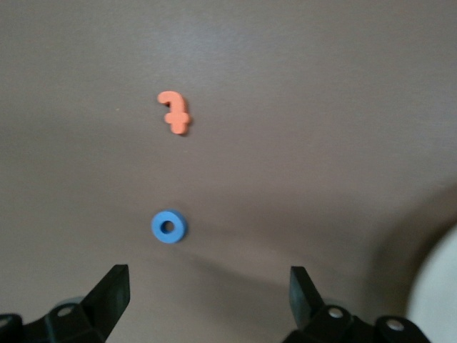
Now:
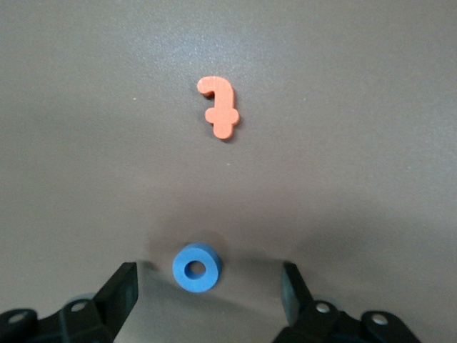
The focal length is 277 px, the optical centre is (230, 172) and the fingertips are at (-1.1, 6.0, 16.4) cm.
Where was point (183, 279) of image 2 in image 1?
[158, 233]
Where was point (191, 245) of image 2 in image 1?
[164, 210]
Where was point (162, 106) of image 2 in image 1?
[136, 113]
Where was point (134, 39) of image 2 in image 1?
[113, 64]
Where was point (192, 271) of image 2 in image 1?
[165, 228]
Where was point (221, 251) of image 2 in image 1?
[186, 213]
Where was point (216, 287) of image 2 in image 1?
[184, 239]
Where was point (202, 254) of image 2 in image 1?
[172, 216]
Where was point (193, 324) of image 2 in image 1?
[169, 266]
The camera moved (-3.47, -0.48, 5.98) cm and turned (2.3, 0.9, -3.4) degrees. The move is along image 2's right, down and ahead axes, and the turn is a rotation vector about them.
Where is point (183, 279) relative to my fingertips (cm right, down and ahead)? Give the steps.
Match in image 1: (158, 233)
Lens distortion: small
Corrected for the turn = (158, 233) rotated by (-2.3, -0.9, 3.4) degrees = (149, 240)
Disparity in y = 240 - 279 = -39 px
Pixels from centre = 240 - 172 = 68 px
Depth = (focal length · move down - pixels from centre · move ahead) / disparity = (277 · (-0.48) - 68 · 5.98) / (-39) = (-132.96 - 406.64) / (-39) = -539.6 / (-39) = 13.8 cm
Right of the camera = (x - centre x) · depth / focal length = (183 - 230) · 13.8 / 277 = -2.3 cm
Down from the camera = (y - centre y) · depth / focal length = (279 - 172) · 13.8 / 277 = 5.3 cm
From the fingertips = (right, down, depth) - fingertips = (-2.3, 5.3, 13.8) - (-1.1, 6.0, 16.4) = (-1.2, -0.7, -2.6) cm
Between the fingers? yes
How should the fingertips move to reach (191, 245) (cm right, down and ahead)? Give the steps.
Match in image 1: (164, 210)
Lens distortion: small
Corrected for the turn = (164, 210) rotated by (-2.3, -0.9, 3.4) degrees = (156, 217)
Disparity in x = 156 - 191 = -35 px
Pixels from centre = 156 - 230 = -74 px
Depth = (focal length · move right - pixels from centre · move ahead) / disparity = (277 · (-3.47) - (-74) · 5.98) / (-35) = (-961.19 - (-442.52)) / (-35) = -518.67 / (-35) = 14.8 cm
Right of the camera = (x - centre x) · depth / focal length = (191 - 230) · 14.8 / 277 = -2.1 cm
Down from the camera = (y - centre y) · depth / focal length = (245 - 172) · 14.8 / 277 = 3.9 cm
From the fingertips = (right, down, depth) - fingertips = (-2.1, 3.9, 14.8) - (-1.1, 6.0, 16.4) = (-1.0, -2.1, -1.6) cm
Between the fingers? no
